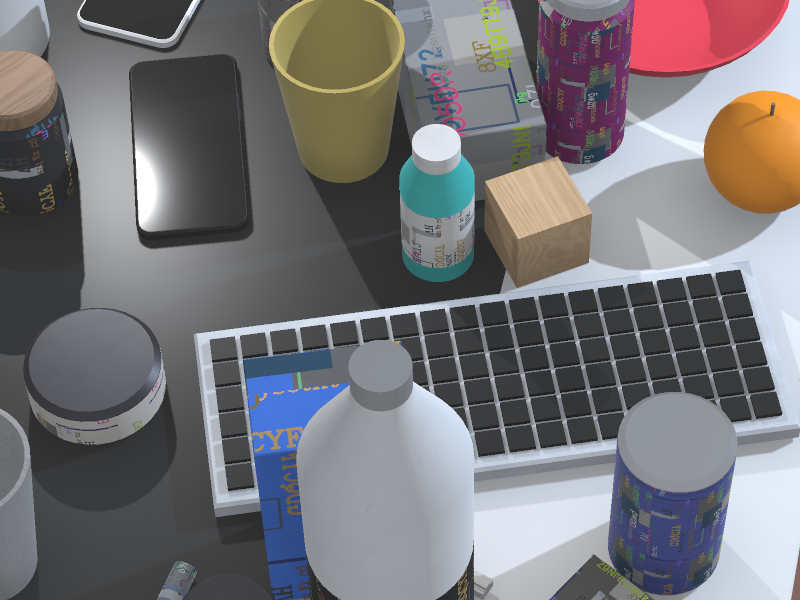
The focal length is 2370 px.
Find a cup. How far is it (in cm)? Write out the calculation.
Position in the image: (337, 60)
Edge pixels: (281, 91), (396, 91)
Size in pixels = 396 - 281 = 115 px
True size ≈ 7.4 cm
Depth = focal length · true size / size in pixels = 2370 · 7.4 / 115 = 152.5 cm
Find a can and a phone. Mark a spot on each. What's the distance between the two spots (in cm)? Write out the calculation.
Can: pixel (94, 376), depth ≈ 144.3 cm
Phone: pixel (188, 147), depth ≈ 158.6 cm
Offset in the image plane ≈ 15.5 cm
Depth offset = 158.6 - 144.3 = 14.3 cm
Total distance = √(offset in the image plane² + depth offset²) = √(15.5² + 14.3²) = 21.1 cm
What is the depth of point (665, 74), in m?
1.577
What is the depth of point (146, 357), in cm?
145.0
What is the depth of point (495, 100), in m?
1.525
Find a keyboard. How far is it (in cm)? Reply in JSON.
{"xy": [532, 368], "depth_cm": 146.1}
